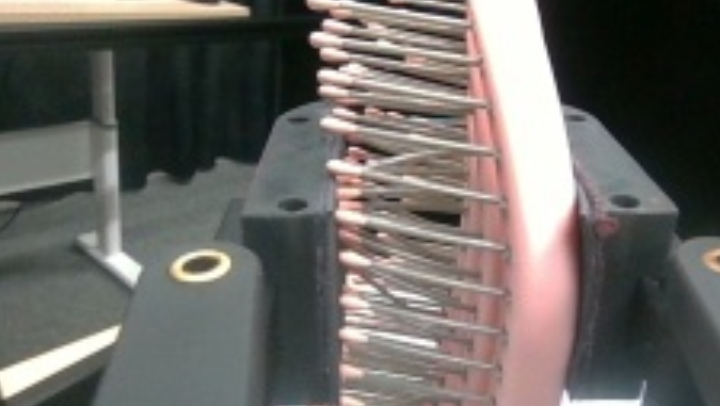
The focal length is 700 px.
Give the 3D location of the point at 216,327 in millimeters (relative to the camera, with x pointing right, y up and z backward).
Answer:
(-14, -12, -68)

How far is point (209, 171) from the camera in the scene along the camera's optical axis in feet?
8.52

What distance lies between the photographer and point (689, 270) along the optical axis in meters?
0.07

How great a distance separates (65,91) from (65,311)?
62.4cm

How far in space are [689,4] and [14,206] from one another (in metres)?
1.90

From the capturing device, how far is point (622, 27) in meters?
1.17

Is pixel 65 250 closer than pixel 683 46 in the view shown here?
No

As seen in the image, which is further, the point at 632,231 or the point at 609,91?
the point at 609,91

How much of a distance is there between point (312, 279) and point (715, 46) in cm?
114.9

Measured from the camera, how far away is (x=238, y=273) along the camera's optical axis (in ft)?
0.25

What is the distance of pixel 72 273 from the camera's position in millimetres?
1855

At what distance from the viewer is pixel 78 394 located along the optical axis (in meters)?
0.07

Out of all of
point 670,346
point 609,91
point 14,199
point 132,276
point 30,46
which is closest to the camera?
point 670,346

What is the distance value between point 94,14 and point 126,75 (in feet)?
3.45

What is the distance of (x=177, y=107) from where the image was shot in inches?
91.60

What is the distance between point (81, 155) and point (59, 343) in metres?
0.46

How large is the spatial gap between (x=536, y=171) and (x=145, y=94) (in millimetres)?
2305

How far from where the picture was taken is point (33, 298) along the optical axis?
1.73m

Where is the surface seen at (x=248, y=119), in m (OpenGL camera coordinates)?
(-0.406, 0.305, -2.565)

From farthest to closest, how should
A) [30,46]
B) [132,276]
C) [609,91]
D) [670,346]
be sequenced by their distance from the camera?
[132,276] → [609,91] → [30,46] → [670,346]

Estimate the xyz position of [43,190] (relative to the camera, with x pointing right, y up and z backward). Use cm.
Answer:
(-96.3, 3.9, -215.4)

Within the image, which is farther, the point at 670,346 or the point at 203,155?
the point at 203,155

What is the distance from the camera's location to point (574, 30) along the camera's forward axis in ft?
4.05
